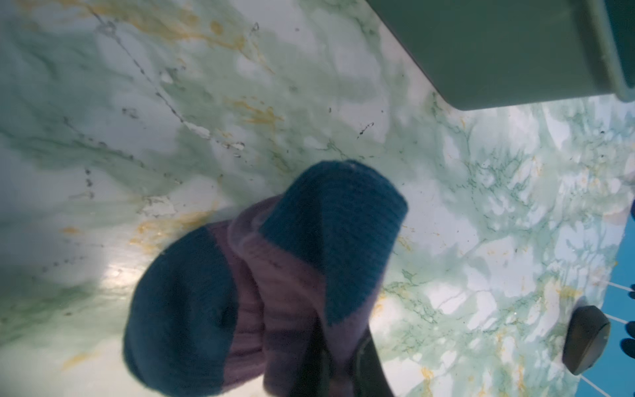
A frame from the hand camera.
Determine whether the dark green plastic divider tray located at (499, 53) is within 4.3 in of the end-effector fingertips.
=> nope
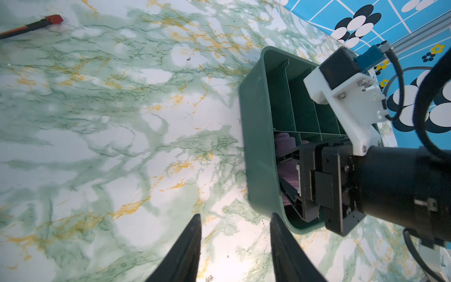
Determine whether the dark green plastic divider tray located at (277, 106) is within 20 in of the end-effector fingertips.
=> yep
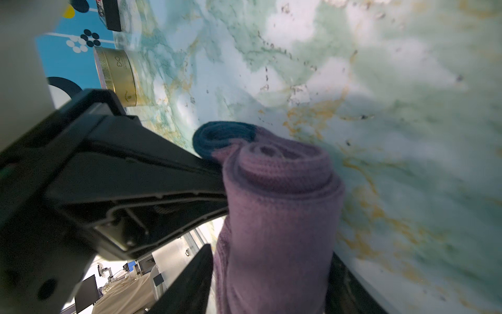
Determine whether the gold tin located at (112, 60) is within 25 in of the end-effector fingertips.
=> yep
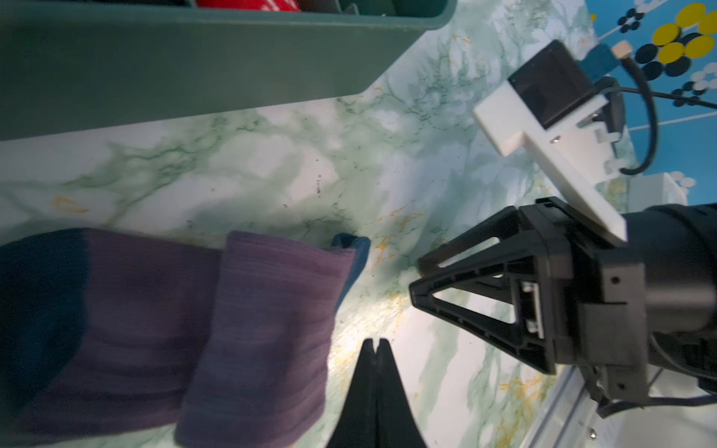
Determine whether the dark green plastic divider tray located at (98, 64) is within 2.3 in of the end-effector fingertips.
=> nope
